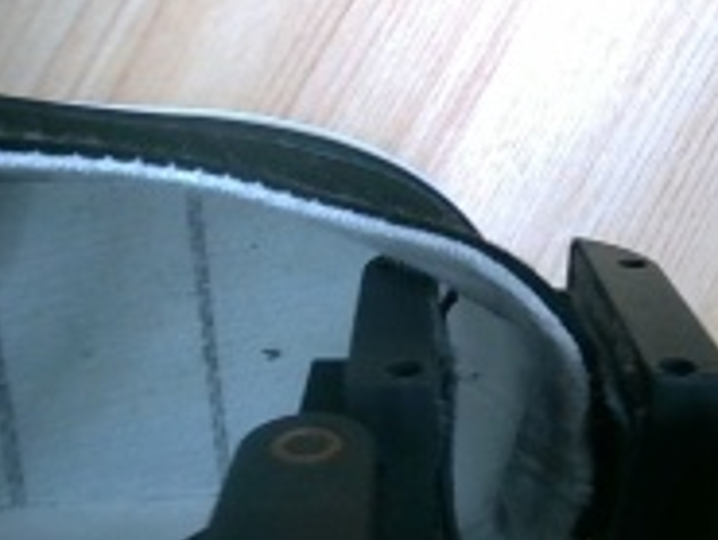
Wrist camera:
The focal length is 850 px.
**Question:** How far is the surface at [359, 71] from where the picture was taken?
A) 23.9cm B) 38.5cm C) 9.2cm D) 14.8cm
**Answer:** D)

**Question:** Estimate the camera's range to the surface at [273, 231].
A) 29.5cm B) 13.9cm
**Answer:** B)

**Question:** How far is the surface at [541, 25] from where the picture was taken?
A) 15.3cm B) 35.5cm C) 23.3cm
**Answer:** A)

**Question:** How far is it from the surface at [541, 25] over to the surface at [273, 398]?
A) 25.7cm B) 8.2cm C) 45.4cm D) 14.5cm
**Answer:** B)

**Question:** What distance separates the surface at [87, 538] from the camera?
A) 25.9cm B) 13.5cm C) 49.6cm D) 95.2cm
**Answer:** B)

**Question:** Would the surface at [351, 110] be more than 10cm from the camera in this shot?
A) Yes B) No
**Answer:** A)

